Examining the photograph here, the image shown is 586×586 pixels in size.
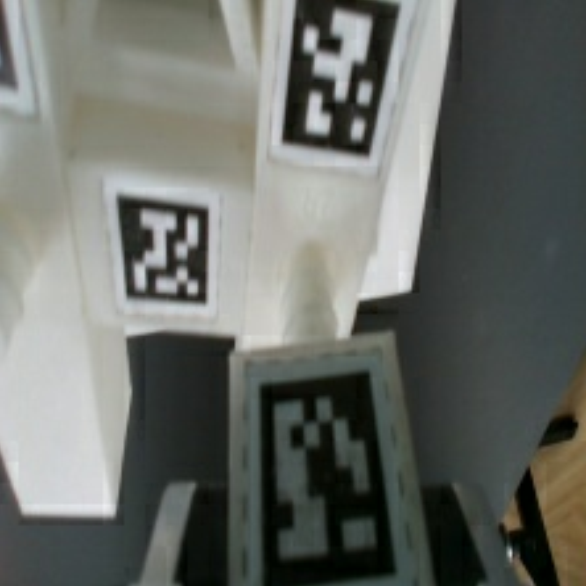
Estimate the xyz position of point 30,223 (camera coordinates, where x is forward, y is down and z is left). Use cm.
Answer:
(9.1, -0.9, 5.7)

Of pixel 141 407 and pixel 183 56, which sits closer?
pixel 183 56

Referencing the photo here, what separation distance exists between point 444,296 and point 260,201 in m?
0.218

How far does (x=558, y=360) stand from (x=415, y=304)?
0.137 m

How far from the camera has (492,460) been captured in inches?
15.76

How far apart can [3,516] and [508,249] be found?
0.417 m

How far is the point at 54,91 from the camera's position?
8.1 cm

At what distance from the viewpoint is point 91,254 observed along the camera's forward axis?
9.7 centimetres

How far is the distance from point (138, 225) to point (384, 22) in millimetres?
58

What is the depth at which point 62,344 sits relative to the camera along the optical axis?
10.8 centimetres

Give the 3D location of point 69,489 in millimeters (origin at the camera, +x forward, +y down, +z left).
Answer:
(137, 36, 73)

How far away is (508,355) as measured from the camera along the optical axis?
1.052 feet

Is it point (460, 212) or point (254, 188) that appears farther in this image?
point (460, 212)

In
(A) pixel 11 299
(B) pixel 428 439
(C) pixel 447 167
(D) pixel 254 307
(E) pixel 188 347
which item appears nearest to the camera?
(A) pixel 11 299

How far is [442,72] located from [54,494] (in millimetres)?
169

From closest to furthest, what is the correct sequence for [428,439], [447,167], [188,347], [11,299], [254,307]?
1. [11,299]
2. [254,307]
3. [447,167]
4. [188,347]
5. [428,439]

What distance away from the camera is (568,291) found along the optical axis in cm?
29.0

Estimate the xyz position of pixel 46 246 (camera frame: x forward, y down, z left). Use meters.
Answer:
(0.094, -0.006, 0.055)

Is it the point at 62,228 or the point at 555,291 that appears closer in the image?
the point at 62,228

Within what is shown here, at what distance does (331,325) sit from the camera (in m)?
0.085

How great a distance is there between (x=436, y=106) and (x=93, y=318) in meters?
0.143

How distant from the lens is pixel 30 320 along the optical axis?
10.4 centimetres

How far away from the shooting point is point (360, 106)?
0.282 ft
